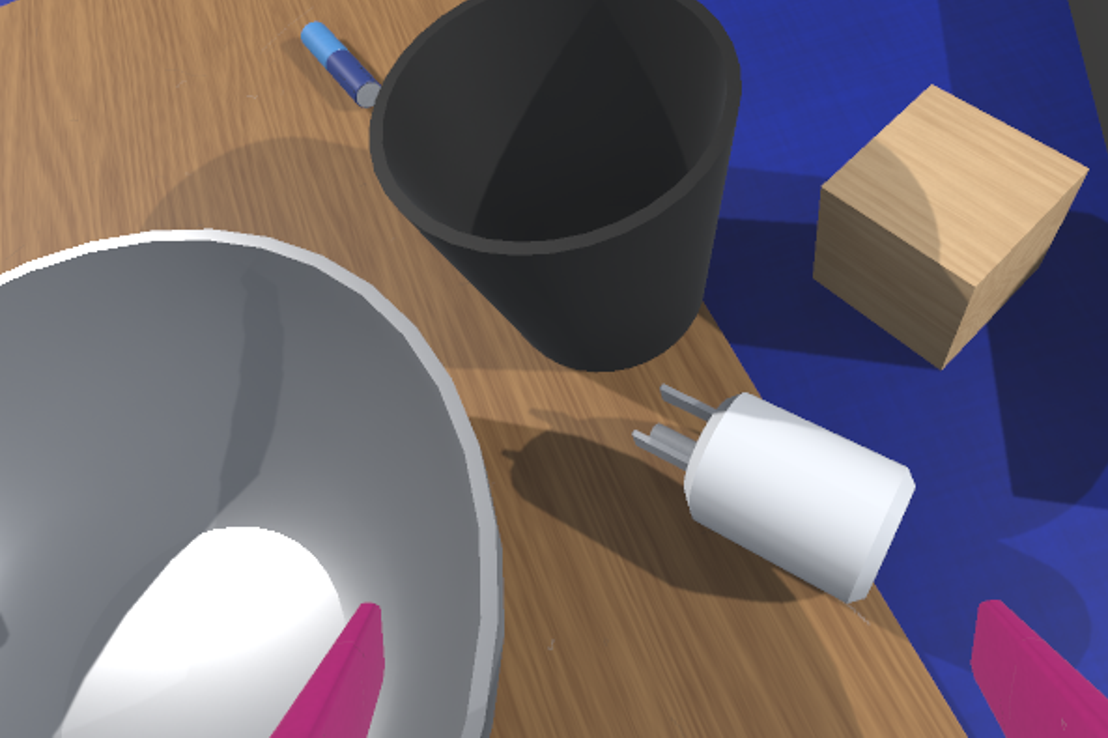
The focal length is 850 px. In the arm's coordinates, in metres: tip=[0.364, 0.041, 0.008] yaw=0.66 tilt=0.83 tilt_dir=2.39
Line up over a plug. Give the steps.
Plug: pixel (787, 490)
Where the gripper would land if lowered straight down: (715, 705)
Error right in the picture ≈ 0.019 m
Error up in the picture ≈ 0.034 m
Picture right, in the arm's axes = (cos(yaw), sin(yaw)) = (cos(0.66), sin(0.66)) = (0.790, 0.613)
Picture up, in the arm's axes = (-sin(yaw), cos(yaw)) = (-0.613, 0.790)
Move = error right · picture right + error up · picture up = 0.019 · (0.790, 0.613) + 0.034 · (-0.613, 0.790) = (-0.006, 0.039) m
New position = tip + move = (0.364, 0.041) + (-0.006, 0.039) = (0.358, 0.080) m
Length of the move = √((-0.006)² + 0.039²) = 0.039 m
Lined up before the move (within 0.02 m)? 0.039 ≥ 0.02, so no
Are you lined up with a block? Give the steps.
Block: pixel (940, 221)
Where the gripper would land if lowered straight down: (715, 705)
Error right in the picture ≈ 0.060 m
Error up in the picture ≈ 0.093 m
Picture right, in the arm's axes = (cos(yaw), sin(yaw)) = (cos(0.66), sin(0.66)) = (0.790, 0.613)
Picture up, in the arm's axes = (-sin(yaw), cos(yaw)) = (-0.613, 0.790)
Move = error right · picture right + error up · picture up = 0.060 · (0.790, 0.613) + 0.093 · (-0.613, 0.790) = (-0.010, 0.110) m
New position = tip + move = (0.364, 0.041) + (-0.010, 0.110) = (0.354, 0.151) m
Length of the move = √((-0.010)² + 0.110²) = 0.110 m
Lined up (within 0.02 m)? 0.110 ≥ 0.02, so no
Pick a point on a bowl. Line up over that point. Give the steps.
Bowl: pixel (230, 496)
Where the gripper would land if lowered straight down: (715, 705)
Error right in the picture ≈ -0.123 m
Error up in the picture ≈ 0.052 m
Picture right, in the arm's axes = (cos(yaw), sin(yaw)) = (cos(0.66), sin(0.66)) = (0.790, 0.613)
Picture up, in the arm's axes = (-sin(yaw), cos(yaw)) = (-0.613, 0.790)
Move = error right · picture right + error up · picture up = -0.123 · (0.790, 0.613) + 0.052 · (-0.613, 0.790) = (-0.129, -0.034) m
New position = tip + move = (0.364, 0.041) + (-0.129, -0.034) = (0.235, 0.007) m
Length of the move = √((-0.129)² + (-0.034)²) = 0.133 m
Lined up before the move (within 0.02 m)? 0.133 ≥ 0.02, so no
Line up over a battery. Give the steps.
Battery: pixel (340, 64)
Where the gripper would land if lowered straight down: (715, 705)
Error right in the picture ≈ -0.113 m
Error up in the picture ≈ 0.203 m
Picture right, in the arm's axes = (cos(yaw), sin(yaw)) = (cos(0.66), sin(0.66)) = (0.790, 0.613)
Picture up, in the arm's axes = (-sin(yaw), cos(yaw)) = (-0.613, 0.790)
Move = error right · picture right + error up · picture up = -0.113 · (0.790, 0.613) + 0.203 · (-0.613, 0.790) = (-0.214, 0.091) m
New position = tip + move = (0.364, 0.041) + (-0.214, 0.091) = (0.150, 0.132) m
Length of the move = √((-0.214)² + 0.091²) = 0.233 m
Lined up before the move (within 0.02 m)? 0.233 ≥ 0.02, so no
